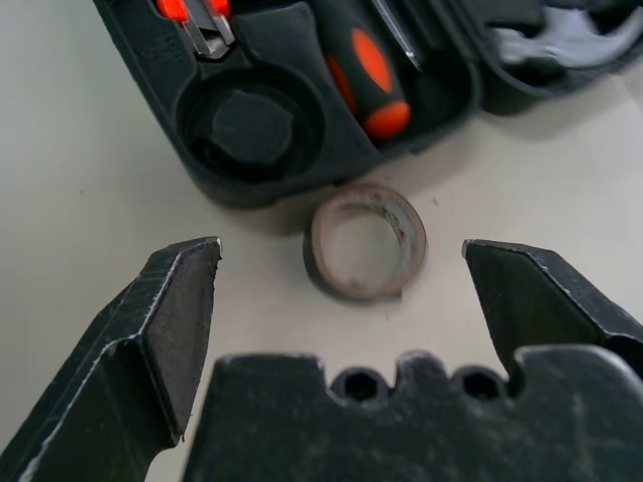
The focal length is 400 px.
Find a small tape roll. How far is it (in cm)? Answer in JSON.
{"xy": [378, 200], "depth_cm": 17.4}
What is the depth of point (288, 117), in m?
0.164
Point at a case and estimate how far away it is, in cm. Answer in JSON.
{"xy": [259, 125], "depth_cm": 16.2}
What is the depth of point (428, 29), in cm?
19.0
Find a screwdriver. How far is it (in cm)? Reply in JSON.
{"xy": [367, 80], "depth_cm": 16.9}
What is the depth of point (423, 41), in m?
0.190
